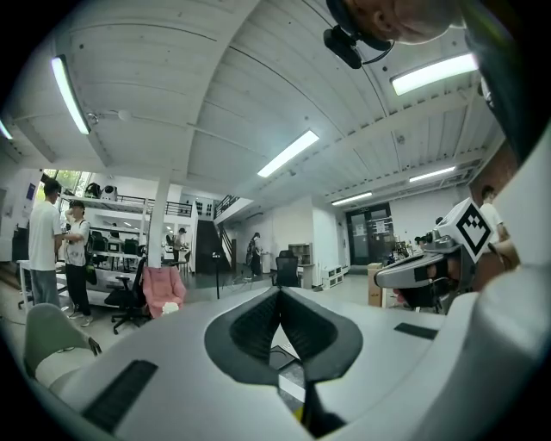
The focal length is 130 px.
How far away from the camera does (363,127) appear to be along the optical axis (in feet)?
5.049

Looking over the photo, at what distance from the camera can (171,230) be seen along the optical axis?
6193 mm

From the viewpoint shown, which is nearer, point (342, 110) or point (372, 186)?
point (342, 110)

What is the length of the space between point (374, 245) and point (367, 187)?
2639 mm

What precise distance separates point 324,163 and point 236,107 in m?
1.865

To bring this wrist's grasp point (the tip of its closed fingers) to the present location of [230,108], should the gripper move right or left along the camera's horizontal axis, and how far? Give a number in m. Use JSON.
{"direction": "left", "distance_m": 0.630}

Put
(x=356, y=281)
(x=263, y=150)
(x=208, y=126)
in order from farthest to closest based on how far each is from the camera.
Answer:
(x=356, y=281) > (x=263, y=150) > (x=208, y=126)

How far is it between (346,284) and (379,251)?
2.202m

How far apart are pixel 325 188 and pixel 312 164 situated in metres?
1.460

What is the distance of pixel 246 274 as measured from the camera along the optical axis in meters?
4.150

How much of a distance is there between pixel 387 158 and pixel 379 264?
224.7 centimetres

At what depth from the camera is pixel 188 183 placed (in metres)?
2.636

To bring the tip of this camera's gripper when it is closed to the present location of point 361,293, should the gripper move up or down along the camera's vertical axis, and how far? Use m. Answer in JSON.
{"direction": "down", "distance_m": 1.697}

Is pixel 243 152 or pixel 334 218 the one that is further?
pixel 334 218

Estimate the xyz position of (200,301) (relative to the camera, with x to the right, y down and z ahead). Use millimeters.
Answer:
(-1744, 1775, 2373)

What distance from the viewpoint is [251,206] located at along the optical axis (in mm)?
4307

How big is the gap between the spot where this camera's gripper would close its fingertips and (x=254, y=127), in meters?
2.122

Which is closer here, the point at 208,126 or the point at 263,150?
the point at 208,126

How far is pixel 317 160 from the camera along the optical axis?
232.1cm

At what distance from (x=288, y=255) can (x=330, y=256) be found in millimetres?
1870

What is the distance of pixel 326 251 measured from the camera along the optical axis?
4009 mm

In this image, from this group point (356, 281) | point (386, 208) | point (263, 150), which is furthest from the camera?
point (386, 208)

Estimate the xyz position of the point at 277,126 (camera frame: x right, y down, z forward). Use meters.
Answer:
(-0.017, -1.391, 1.639)

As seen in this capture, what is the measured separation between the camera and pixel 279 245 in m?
4.608

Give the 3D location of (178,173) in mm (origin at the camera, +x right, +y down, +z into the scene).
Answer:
(-2271, -1104, 2434)

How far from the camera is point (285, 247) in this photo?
440.2 centimetres

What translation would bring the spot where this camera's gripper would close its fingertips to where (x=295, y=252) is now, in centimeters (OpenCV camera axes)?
(53.3, 92.9, 396.5)
